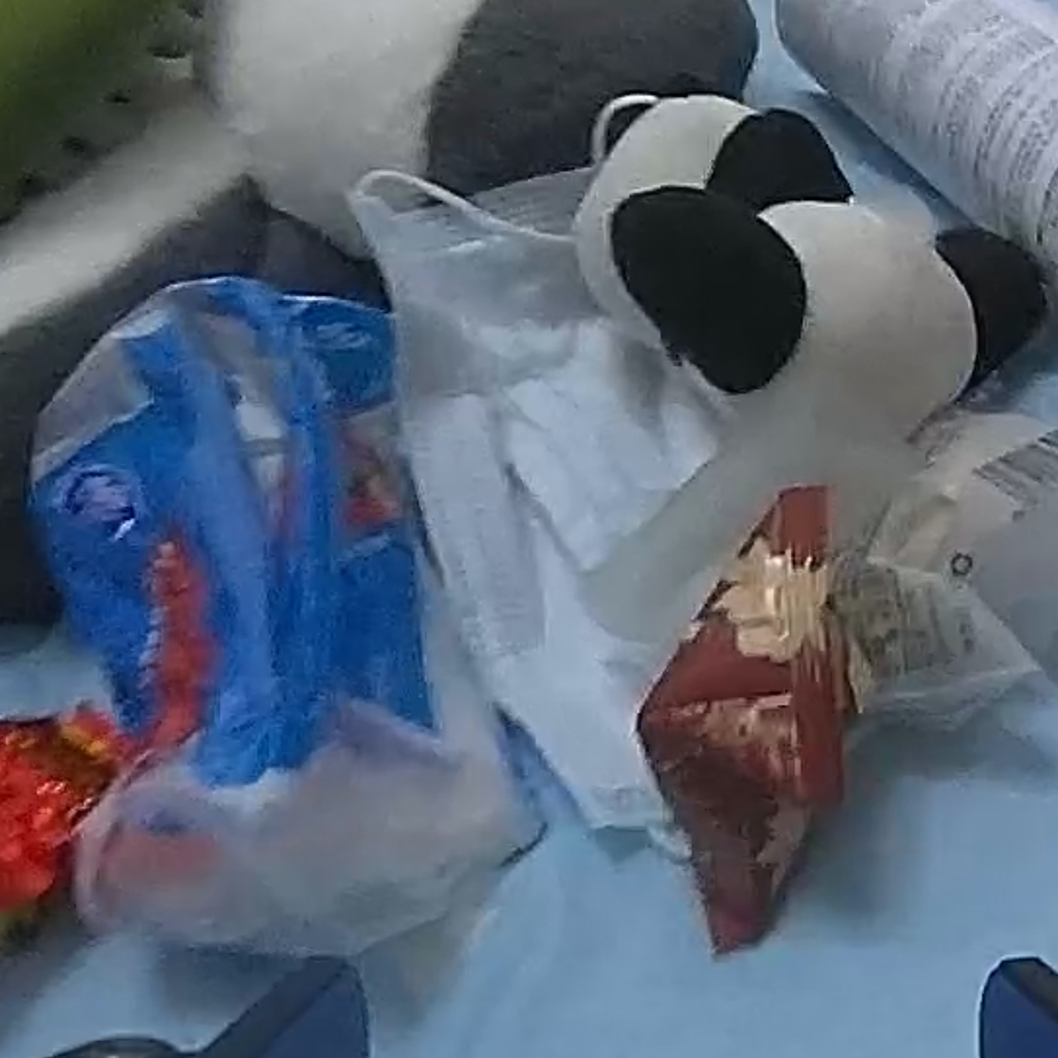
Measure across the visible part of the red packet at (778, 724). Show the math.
True size ≈ 3.2 cm
Edge pixels: (667, 663), (846, 762)
Size in pixels = √((846 - 667)² + (762 - 663)²) = 205 px
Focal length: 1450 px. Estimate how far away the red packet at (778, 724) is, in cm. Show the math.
Distance = focal length · true size / size in pixels = 1450 · 3.2 / 205 = 22.6 cm
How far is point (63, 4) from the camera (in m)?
0.314
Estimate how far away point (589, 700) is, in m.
0.276
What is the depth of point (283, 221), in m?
0.346
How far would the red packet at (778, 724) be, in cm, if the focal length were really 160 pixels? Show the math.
Distance = focal length · true size / size in pixels = 160 · 3.2 / 205 = 2.5 cm
